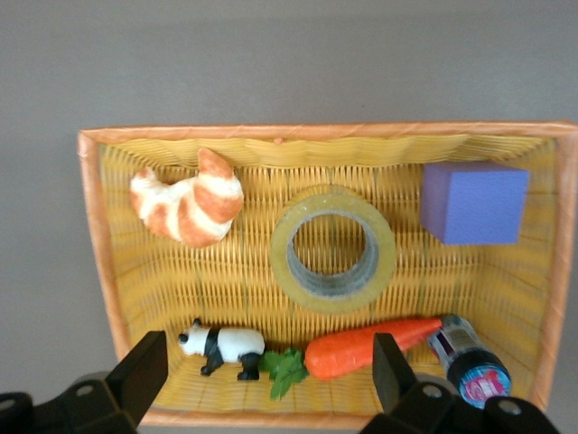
Input: Were this image turned on its side clockwise, would the tape be shown above or below the croissant-like pastry?
[A] below [B] above
Output: [A] below
Input: If the arm swaps the places of the tape and the croissant-like pastry, which way does the tape travel in the image, right or left?
[A] left [B] right
Output: [A] left
Input: Suppose two copies of the basket @ (159, 282) slid sideways at the same speed in opposite directions. Which way, left or right, is the one that exits the photo last going?
[A] left [B] right
Output: [B] right
